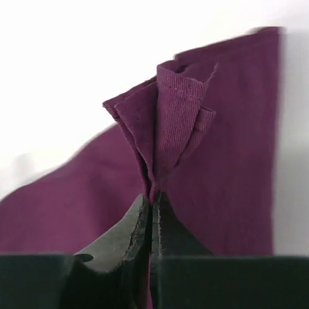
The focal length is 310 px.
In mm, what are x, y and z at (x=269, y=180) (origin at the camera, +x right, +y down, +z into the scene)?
(99, 23, 260)

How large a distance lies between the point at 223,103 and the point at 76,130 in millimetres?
207

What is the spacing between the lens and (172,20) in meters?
0.32

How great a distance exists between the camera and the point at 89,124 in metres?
0.37

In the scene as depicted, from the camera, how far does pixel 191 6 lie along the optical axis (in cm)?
30.4

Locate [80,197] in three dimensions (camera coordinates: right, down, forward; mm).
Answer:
(-83, 48, 346)

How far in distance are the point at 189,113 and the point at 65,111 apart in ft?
0.99

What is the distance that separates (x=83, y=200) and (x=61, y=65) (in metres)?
0.18

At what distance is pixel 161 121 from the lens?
0.410ft

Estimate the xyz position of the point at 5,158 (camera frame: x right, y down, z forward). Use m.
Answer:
(-0.220, 0.006, 0.459)

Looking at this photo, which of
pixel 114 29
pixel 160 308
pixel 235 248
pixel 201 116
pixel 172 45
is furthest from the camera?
pixel 114 29

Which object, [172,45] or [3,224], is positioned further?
[3,224]

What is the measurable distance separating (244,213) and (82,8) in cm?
30.5

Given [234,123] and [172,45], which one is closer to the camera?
[234,123]

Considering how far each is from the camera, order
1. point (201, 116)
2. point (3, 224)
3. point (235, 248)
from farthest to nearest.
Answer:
point (3, 224) > point (235, 248) > point (201, 116)

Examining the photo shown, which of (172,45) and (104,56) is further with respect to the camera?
(104,56)

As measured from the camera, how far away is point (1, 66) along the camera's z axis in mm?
457

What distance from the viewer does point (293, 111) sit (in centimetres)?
25.9

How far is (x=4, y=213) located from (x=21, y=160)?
0.271ft

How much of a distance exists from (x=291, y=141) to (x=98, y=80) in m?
0.22

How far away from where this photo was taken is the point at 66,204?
0.35 m

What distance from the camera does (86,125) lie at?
37.5cm

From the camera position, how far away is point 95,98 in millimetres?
367
